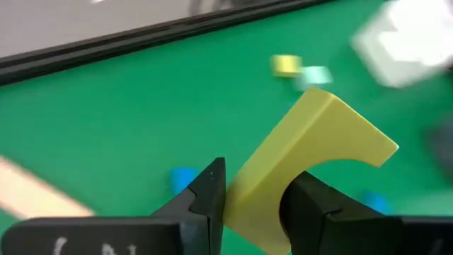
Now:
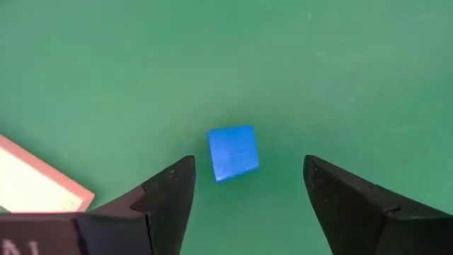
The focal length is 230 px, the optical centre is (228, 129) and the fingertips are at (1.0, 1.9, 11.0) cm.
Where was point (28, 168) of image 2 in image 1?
[47, 194]
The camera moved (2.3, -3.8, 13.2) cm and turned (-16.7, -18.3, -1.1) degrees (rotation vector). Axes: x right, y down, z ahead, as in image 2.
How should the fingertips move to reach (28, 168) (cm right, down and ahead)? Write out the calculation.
In image 1: (47, 194)
Lens distortion: small
Without the rotation = (47, 194) rotated by (16.7, 18.3, 1.1) degrees = (148, 118)
Shift in x = 148 - 28 = 120 px
Pixels from centre = 148 - 228 = -80 px
Depth = (focal length * move right - pixels from centre * move ahead) / shift = (230 * 2.3 - (-80) * 13.2) / 120 = (529 - (-1056)) / 120 = 1585 / 120 = 13.2 cm
Right of the camera = (x - centre x) * depth / focal length = (28 - 228) * 13.2 / 230 = -11.5 cm
Down from the camera = (y - centre y) * depth / focal length = (168 - 129) * 13.2 / 230 = 2.2 cm
Offset = (right, down, depth) - fingertips = (-11.5, 2.2, 13.2) - (1.0, 1.9, 11.0) = (-12.5, 0.3, 2.2) cm
Between the fingers? no
